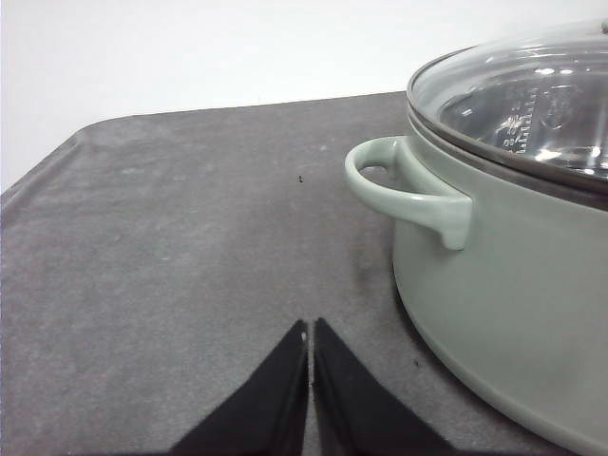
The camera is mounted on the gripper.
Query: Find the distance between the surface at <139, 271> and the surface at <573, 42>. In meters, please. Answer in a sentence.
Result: From the surface at <139, 271> to the surface at <573, 42> it is 0.363 m.
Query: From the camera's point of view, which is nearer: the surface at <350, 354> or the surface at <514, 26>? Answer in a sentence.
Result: Weighing the surface at <350, 354> against the surface at <514, 26> for camera distance, the nearer is the surface at <350, 354>.
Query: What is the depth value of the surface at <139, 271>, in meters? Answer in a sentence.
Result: The z-distance from the camera to the surface at <139, 271> is 0.360 m.
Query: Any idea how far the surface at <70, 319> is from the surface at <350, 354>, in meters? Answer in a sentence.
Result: The surface at <70, 319> and the surface at <350, 354> are 0.285 m apart.
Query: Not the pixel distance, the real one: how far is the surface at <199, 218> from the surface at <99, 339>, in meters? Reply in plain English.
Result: Straight-line distance, the surface at <199, 218> to the surface at <99, 339>: 0.156 m.
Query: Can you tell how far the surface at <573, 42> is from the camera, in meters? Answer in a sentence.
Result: Relative to the camera, the surface at <573, 42> sits at a depth of 0.288 m.
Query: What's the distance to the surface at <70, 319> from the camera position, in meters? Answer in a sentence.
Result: In camera coordinates, the surface at <70, 319> has a depth of 0.317 m.
